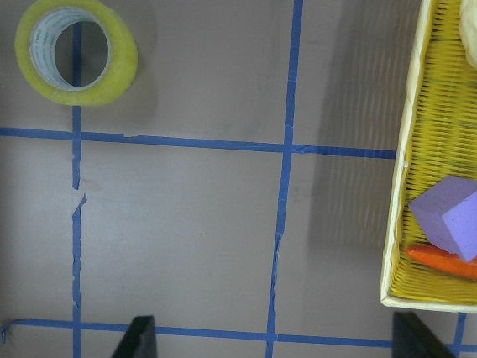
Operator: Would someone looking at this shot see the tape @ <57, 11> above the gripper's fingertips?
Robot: yes
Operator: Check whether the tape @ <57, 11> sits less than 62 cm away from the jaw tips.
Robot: yes
